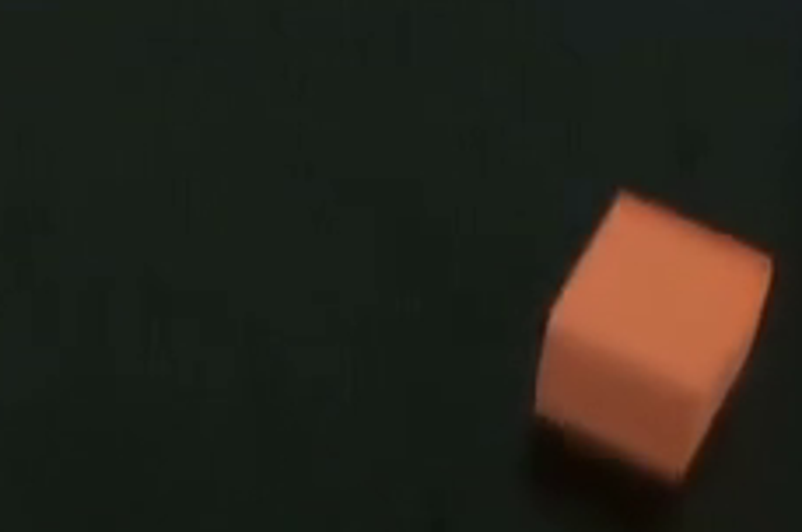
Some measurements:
[INFO] the orange cube width estimate: 3.8 cm
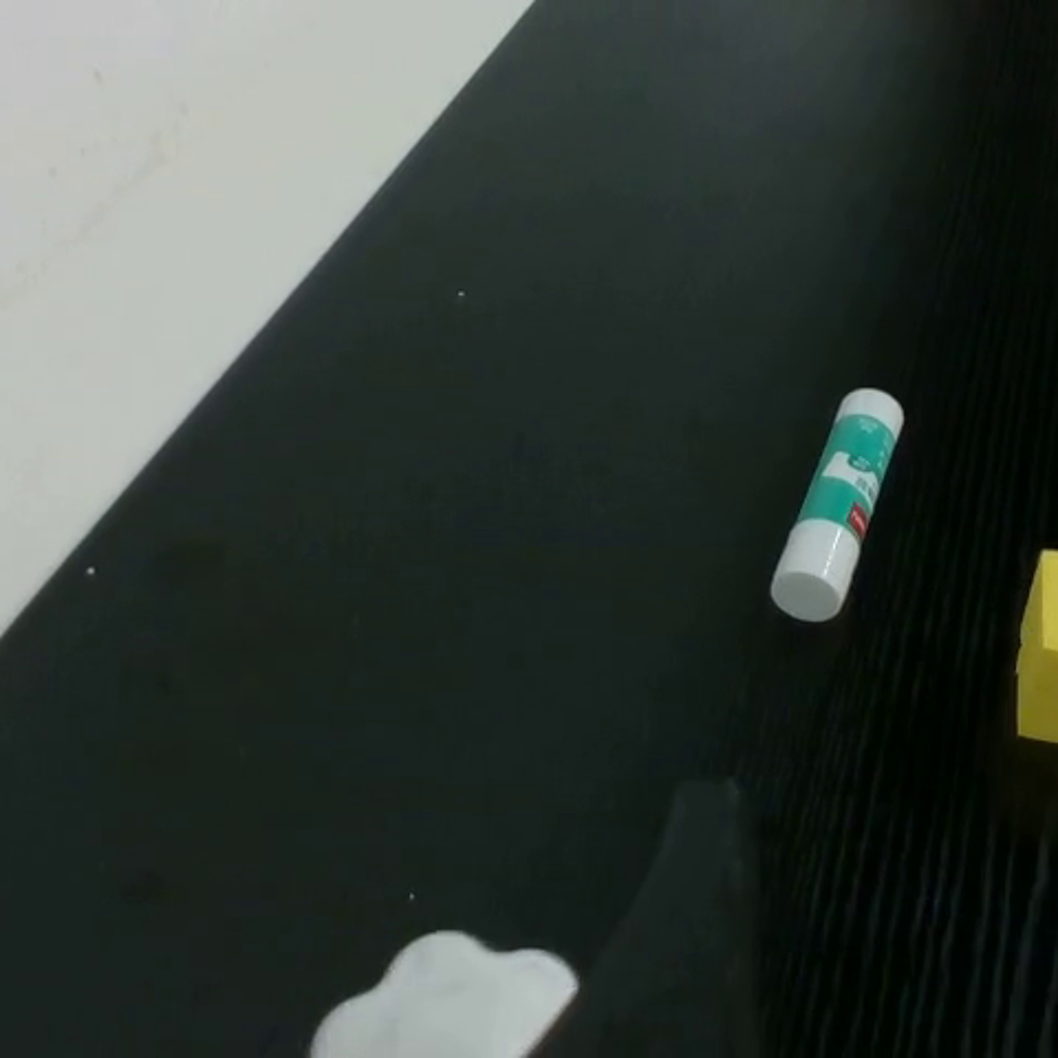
[INFO] the glue stick width estimate: 1.9 cm
